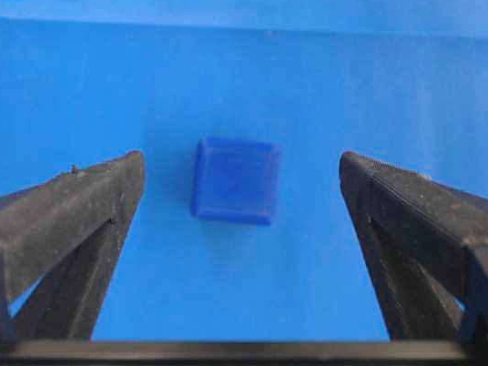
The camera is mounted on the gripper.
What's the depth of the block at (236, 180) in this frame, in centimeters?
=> 26.4
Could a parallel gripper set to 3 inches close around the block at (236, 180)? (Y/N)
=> Y
